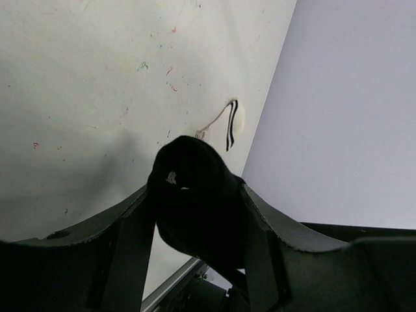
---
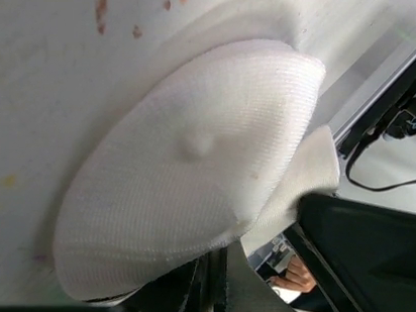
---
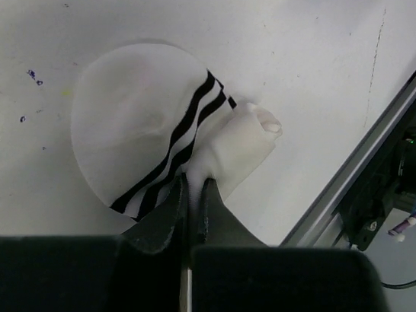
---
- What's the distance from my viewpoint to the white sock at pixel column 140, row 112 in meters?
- ~0.132m.
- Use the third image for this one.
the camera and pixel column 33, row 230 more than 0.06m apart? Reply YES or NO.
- YES.
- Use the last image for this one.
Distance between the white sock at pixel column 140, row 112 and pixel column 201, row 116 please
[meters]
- ~0.032m.
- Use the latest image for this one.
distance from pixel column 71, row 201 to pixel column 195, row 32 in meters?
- ~0.097m.
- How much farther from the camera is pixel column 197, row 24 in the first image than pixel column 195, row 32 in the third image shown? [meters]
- 0.058m.
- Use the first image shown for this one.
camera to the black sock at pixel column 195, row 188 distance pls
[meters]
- ~0.120m.
